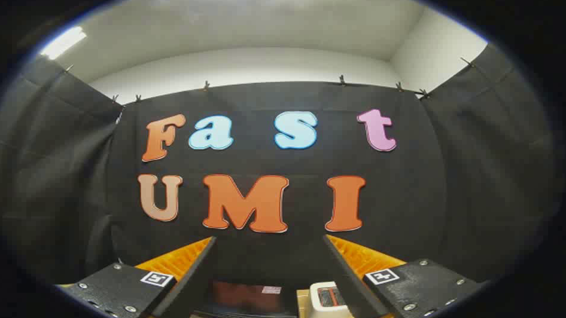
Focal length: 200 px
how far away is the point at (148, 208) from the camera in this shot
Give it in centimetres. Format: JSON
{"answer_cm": 81.5}
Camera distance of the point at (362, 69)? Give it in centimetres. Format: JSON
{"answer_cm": 216.1}
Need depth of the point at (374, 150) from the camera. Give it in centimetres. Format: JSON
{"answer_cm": 87.7}
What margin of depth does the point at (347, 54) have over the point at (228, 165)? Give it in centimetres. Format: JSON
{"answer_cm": 137.9}
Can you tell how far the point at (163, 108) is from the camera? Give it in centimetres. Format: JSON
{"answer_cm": 96.3}
